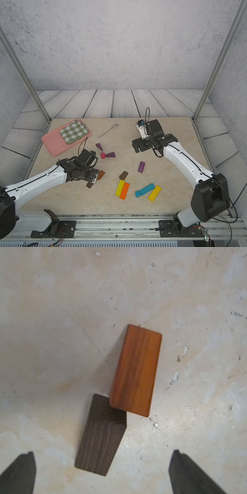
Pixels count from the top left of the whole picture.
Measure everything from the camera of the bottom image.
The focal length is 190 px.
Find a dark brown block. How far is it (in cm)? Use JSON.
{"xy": [101, 437], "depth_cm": 14.6}
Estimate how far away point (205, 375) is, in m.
0.16
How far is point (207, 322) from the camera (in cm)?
15.5
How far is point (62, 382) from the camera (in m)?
0.16
